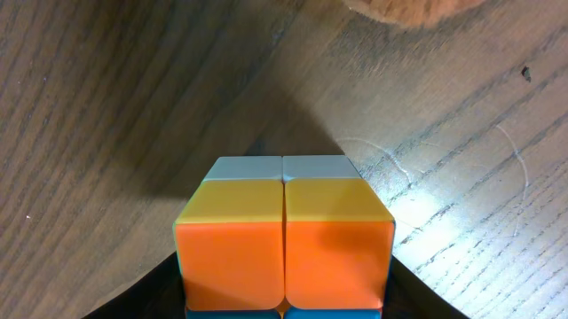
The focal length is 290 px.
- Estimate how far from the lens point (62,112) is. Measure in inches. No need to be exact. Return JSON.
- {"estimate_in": 4}
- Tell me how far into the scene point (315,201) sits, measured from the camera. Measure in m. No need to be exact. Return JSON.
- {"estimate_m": 0.07}
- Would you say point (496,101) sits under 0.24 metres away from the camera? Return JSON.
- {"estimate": true}
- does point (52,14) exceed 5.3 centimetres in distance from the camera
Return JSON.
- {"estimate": true}
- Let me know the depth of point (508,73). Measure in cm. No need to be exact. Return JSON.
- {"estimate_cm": 10}
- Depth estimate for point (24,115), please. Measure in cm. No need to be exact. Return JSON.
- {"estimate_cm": 11}
